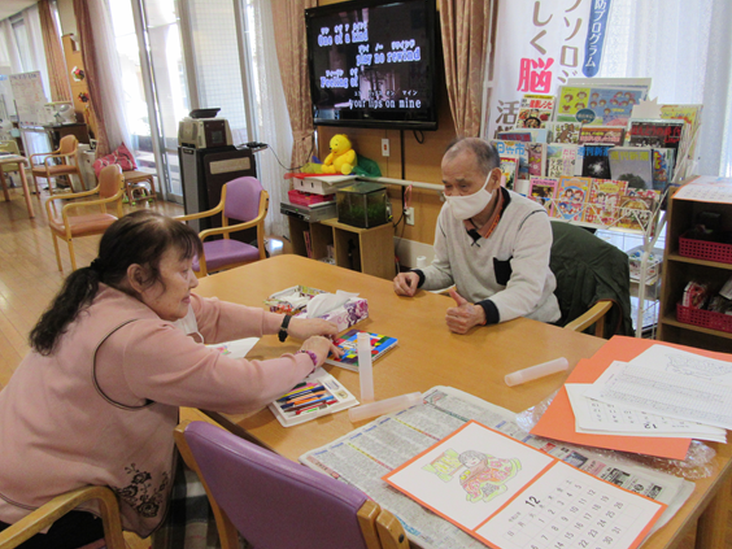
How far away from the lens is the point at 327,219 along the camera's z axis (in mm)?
3966

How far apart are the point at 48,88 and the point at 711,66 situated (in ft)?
34.4

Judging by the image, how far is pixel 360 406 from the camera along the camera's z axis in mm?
1136

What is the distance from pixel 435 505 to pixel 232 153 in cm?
388

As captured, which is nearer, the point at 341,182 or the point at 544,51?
the point at 544,51

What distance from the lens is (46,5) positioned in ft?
27.6

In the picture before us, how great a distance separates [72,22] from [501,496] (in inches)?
381

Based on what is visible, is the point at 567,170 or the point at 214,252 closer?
the point at 567,170

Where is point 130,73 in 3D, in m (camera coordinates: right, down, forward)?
(-3.34, -2.85, 7.44)

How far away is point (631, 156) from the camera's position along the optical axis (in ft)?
7.30

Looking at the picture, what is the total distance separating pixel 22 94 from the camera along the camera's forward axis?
994cm

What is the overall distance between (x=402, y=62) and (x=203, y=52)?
3.28 m

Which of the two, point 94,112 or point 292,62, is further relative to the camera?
point 94,112

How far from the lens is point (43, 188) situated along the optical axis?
8.56m

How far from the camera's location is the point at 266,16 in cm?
442

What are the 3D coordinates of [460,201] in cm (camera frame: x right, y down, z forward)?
(31, -24, 174)

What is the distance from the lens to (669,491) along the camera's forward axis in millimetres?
865

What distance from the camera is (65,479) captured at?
1.09m

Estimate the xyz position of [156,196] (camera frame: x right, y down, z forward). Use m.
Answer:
(-2.91, -1.08, 7.33)

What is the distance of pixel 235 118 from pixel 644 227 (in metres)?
4.58

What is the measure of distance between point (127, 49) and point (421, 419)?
7876 mm

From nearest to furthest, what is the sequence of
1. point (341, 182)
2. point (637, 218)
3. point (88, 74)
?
point (637, 218), point (341, 182), point (88, 74)

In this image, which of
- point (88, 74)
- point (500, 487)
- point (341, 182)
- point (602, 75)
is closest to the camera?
point (500, 487)
